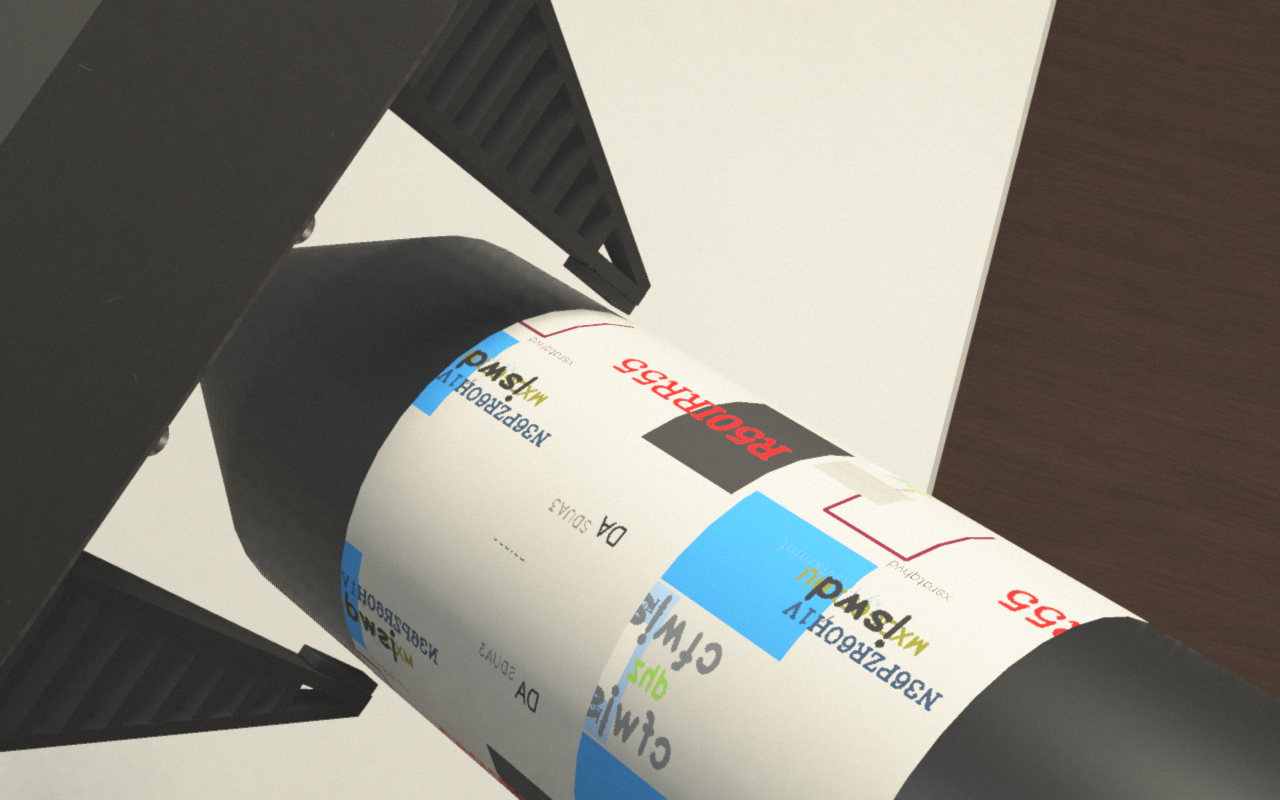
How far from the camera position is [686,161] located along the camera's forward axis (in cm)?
67.8

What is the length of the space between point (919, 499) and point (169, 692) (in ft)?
0.385

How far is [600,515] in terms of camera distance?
0.952 ft

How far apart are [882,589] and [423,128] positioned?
0.097 metres

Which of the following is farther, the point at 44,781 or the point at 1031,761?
the point at 44,781

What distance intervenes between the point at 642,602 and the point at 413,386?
6.3cm

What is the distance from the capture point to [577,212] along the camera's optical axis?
0.320 meters

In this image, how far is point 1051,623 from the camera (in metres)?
0.261

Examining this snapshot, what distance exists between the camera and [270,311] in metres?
0.353

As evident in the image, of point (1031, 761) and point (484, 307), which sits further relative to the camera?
point (484, 307)

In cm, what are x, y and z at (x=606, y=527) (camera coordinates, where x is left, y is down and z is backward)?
(0.5, 1.9, -28.9)

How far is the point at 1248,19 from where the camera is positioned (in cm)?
162.0

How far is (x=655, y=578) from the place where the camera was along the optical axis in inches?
11.03

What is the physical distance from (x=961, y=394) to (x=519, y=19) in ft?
4.047

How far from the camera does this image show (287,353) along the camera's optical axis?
0.339 metres

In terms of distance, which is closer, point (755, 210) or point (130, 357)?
point (130, 357)

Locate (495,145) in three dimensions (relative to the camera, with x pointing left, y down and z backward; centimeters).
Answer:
(2.2, -3.9, -30.3)

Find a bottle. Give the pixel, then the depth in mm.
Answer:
(670,564), 280 mm
